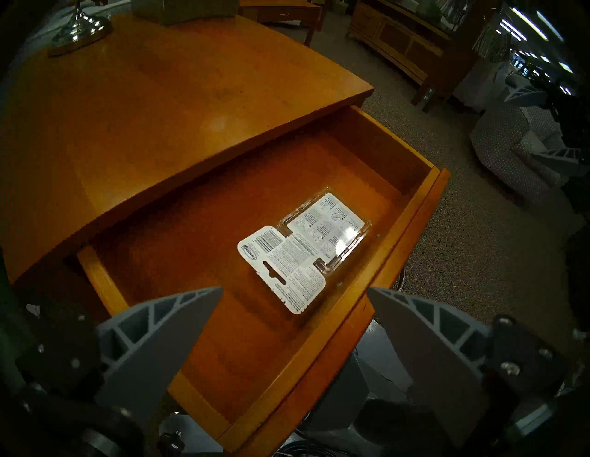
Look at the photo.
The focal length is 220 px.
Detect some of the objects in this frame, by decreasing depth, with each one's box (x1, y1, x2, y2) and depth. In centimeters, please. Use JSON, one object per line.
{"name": "wooden drawer", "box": [351, 3, 382, 39], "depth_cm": 226.6}
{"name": "wooden cabinet", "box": [348, 0, 450, 84], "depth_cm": 193.9}
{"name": "wooden drawer", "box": [242, 6, 321, 23], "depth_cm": 125.0}
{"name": "white blister package", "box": [237, 188, 371, 314], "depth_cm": 25.3}
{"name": "wooden drawer", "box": [78, 107, 448, 452], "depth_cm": 22.1}

